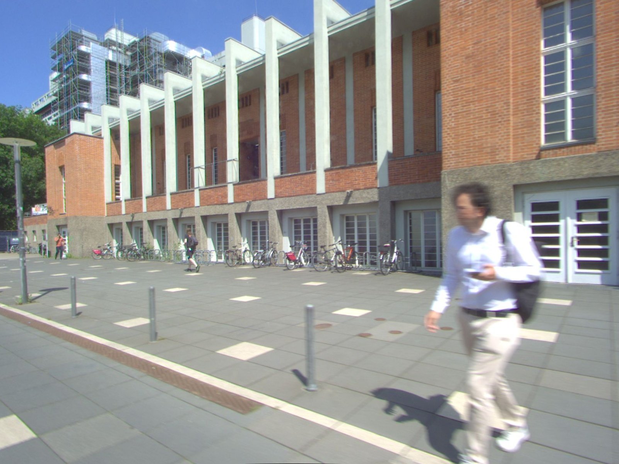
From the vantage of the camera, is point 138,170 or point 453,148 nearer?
point 453,148

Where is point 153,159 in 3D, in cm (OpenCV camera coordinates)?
(-1232, -554, 2956)

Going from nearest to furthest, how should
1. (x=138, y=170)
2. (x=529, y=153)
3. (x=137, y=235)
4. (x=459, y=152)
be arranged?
(x=529, y=153) → (x=459, y=152) → (x=137, y=235) → (x=138, y=170)

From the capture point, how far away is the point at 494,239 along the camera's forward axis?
256 cm

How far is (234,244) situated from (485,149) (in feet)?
43.2

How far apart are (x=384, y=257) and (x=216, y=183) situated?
16.0 metres

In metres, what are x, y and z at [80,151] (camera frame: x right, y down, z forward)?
(-17.13, -5.76, 27.68)

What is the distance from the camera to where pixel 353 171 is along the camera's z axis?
51.7 ft

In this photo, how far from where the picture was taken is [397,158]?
1454 cm

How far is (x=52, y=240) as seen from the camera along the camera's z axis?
3048 cm

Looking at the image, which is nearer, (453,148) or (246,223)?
(453,148)

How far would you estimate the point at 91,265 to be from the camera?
1985cm

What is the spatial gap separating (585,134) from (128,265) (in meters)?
19.9

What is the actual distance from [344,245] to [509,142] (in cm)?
805

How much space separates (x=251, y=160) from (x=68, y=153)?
15146mm

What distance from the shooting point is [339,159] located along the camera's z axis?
19.1 m

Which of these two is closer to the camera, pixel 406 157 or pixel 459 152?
pixel 459 152

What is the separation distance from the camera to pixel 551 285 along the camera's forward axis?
2404mm

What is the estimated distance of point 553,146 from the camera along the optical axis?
10269mm

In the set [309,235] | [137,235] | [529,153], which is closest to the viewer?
[529,153]

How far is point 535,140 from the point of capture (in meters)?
10.3

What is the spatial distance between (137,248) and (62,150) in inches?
520

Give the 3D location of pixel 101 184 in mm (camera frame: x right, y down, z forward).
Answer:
(-16217, -3536, 28842)
